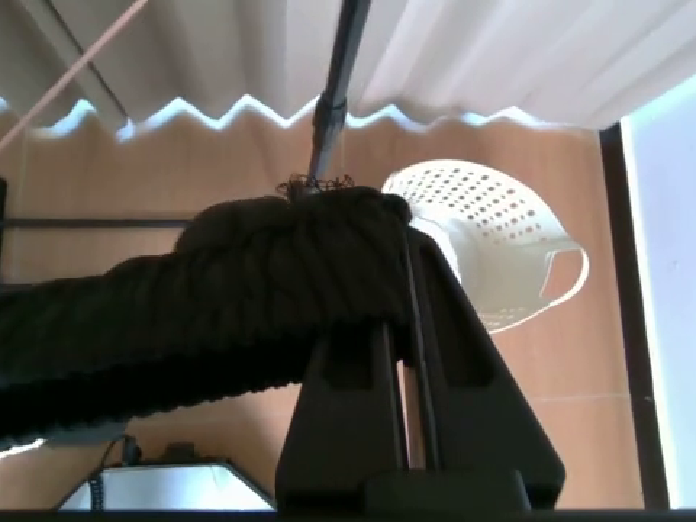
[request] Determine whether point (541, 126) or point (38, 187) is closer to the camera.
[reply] point (38, 187)
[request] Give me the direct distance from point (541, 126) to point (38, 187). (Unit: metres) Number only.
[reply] 1.46
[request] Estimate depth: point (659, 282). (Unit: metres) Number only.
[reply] 1.28
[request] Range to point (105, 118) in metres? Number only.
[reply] 1.17
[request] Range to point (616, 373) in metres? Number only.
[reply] 1.37
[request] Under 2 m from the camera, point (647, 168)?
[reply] Yes.
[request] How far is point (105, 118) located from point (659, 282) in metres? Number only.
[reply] 1.51
